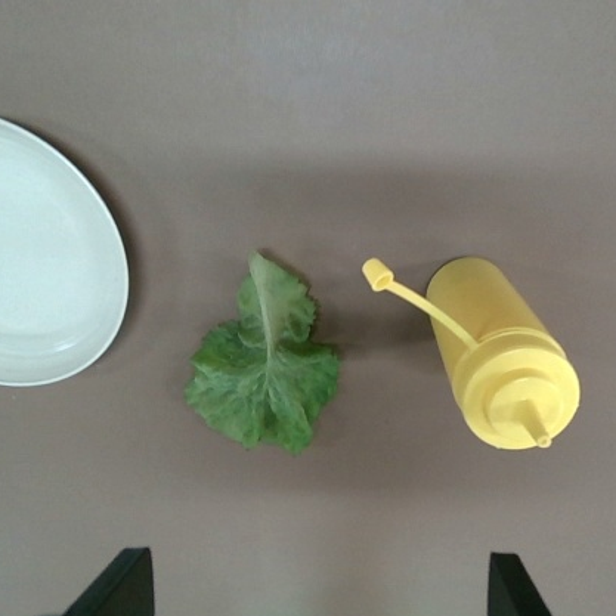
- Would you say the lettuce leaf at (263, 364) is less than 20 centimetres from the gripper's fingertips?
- no
